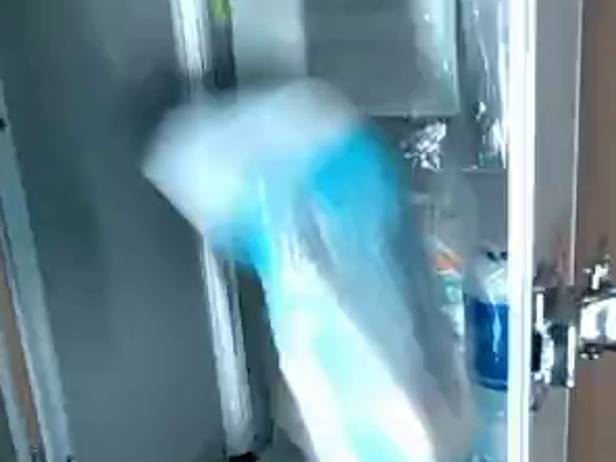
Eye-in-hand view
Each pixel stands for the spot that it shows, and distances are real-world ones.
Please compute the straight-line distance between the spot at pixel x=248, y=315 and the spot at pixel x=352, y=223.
11.7 centimeters
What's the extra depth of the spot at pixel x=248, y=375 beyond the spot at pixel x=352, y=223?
11.0 centimeters
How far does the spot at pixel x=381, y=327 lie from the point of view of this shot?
24.7 centimeters
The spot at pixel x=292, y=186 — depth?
25.9 centimeters
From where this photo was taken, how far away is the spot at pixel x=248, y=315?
35.9 centimeters
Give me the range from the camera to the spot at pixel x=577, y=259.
29.8 centimeters
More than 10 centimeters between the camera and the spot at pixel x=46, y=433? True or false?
True
